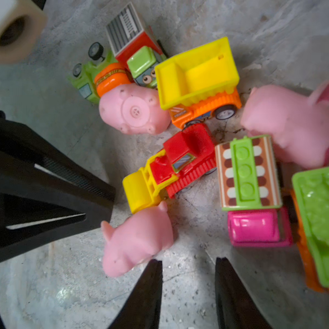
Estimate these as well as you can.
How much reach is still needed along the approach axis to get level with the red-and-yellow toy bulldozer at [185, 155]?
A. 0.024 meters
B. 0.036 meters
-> A.
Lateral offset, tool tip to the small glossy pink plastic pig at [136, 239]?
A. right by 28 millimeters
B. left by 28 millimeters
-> B.
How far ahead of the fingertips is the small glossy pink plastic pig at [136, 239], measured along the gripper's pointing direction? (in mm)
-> 12 millimeters.
